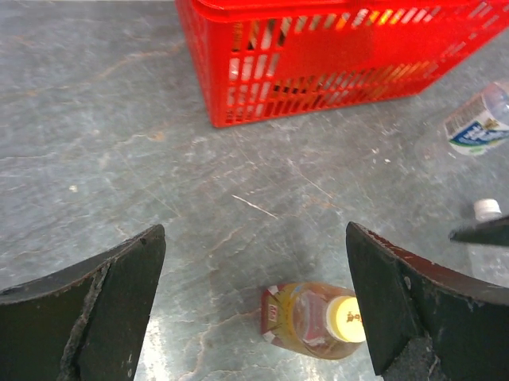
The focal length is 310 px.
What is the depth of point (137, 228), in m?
0.385
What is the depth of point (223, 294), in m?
0.377
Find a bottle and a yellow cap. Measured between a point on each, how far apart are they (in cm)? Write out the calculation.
Bottle: pixel (312, 319), depth ≈ 23.4 cm
Yellow cap: pixel (345, 327), depth ≈ 20.9 cm
Difference in the image plane ≈ 1.9 cm
Depth difference = 23.4 − 20.9 = 2.5 cm
Total distance = √(difference in the image plane² + depth difference²) = √(1.9² + 2.5²) = 3.1 cm
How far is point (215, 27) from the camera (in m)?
0.260
